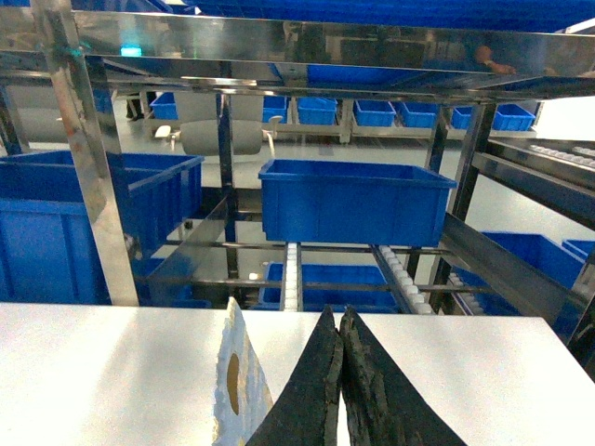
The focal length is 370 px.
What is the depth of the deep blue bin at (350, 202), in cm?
88.9
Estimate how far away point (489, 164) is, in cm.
100.0
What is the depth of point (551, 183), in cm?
74.9
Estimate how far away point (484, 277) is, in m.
0.803
